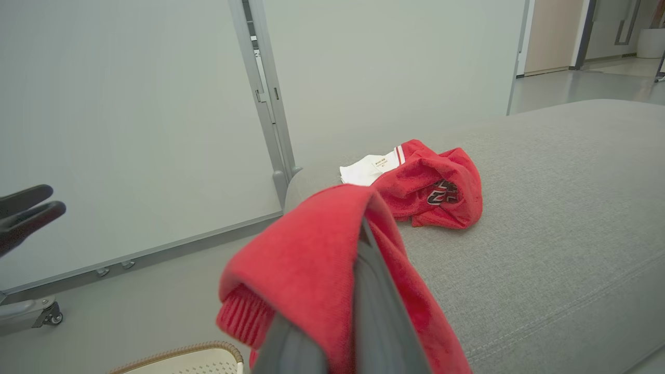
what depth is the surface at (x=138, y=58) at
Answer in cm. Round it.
64
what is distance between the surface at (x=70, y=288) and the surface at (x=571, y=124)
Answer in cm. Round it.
156
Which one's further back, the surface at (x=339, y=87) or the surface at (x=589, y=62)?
surface at (x=589, y=62)
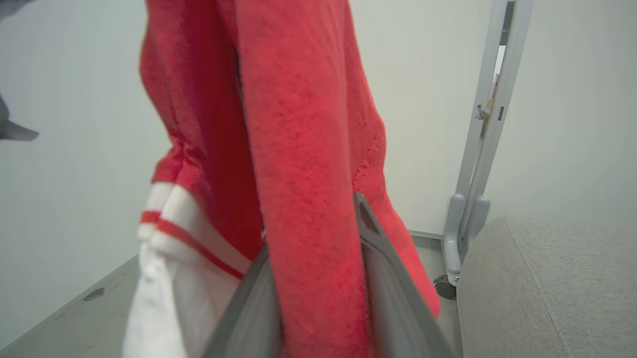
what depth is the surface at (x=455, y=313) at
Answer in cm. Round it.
63
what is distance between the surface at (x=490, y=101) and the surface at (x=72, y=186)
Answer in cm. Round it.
109
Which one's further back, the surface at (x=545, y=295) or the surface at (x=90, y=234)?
surface at (x=90, y=234)
